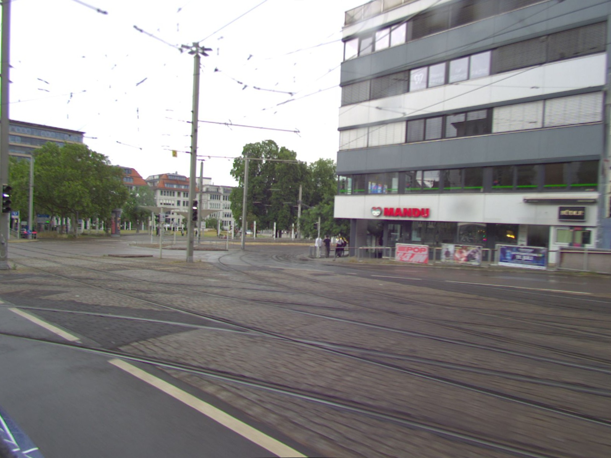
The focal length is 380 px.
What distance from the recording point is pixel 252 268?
54.8 ft

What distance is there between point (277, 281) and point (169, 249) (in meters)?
34.4

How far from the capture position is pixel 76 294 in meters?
8.64

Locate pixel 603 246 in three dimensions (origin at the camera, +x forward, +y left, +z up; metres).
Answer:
(14.93, -11.59, -0.67)

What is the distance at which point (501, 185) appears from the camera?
20.2 meters

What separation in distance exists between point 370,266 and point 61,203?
56.9 meters

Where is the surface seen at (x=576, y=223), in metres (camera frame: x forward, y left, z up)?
(17.98, -12.68, 0.25)

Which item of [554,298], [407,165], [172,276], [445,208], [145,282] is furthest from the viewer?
[407,165]

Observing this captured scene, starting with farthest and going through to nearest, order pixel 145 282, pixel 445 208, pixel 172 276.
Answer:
pixel 445 208 → pixel 172 276 → pixel 145 282

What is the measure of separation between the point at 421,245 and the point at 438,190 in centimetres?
447

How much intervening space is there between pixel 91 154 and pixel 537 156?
62893mm

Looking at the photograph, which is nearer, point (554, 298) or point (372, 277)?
point (554, 298)

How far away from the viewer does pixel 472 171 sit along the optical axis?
85.8 ft

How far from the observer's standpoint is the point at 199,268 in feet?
53.2

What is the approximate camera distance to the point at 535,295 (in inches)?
345

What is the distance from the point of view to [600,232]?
49.9 ft

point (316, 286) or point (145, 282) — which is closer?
point (316, 286)

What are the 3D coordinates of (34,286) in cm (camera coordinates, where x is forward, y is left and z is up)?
(1022, 731, -150)

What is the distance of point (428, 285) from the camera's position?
407 inches

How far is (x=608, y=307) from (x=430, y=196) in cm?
1568

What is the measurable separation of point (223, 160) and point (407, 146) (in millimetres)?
11234

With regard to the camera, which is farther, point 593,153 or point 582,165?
point 582,165

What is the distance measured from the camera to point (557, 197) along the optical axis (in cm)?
1825
